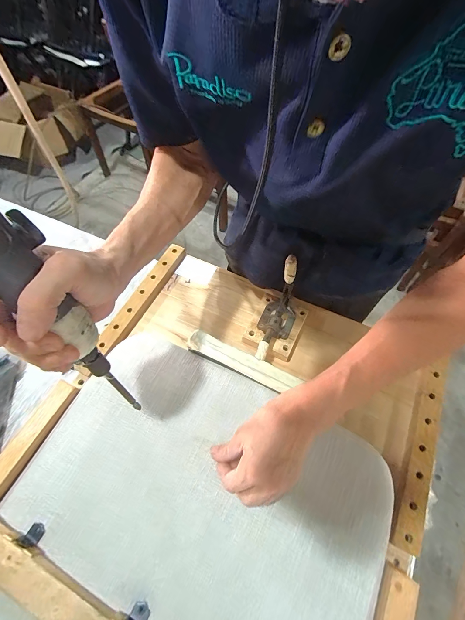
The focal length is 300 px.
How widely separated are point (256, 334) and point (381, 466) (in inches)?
9.93

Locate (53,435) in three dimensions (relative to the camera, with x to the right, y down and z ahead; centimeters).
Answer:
(-24.5, 17.1, 40.4)

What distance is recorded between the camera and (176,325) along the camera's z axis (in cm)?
53.6

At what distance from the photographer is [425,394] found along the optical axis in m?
0.460

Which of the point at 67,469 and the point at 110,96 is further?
the point at 110,96

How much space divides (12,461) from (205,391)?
25.9cm

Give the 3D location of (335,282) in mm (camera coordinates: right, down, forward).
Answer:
(164, -44, 472)

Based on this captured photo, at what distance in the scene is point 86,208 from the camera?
1708mm

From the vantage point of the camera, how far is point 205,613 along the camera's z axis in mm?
307

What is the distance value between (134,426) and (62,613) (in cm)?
18.5

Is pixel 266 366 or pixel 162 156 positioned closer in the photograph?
pixel 162 156

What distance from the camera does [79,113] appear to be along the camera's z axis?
6.361 feet

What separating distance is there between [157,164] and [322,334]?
373 mm

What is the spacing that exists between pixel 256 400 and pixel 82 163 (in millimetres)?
2028

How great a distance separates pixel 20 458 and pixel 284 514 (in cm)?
34.0

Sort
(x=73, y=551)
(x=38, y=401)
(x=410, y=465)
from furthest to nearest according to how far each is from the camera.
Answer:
(x=38, y=401) > (x=410, y=465) > (x=73, y=551)

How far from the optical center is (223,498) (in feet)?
1.156

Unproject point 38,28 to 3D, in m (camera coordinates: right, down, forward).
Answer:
(-1.040, -1.511, 1.585)

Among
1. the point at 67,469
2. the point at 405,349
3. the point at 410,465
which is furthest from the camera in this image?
the point at 410,465

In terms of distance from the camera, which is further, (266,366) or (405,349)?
(266,366)

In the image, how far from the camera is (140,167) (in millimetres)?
1864

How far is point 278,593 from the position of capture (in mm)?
312

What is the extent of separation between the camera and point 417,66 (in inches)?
6.10
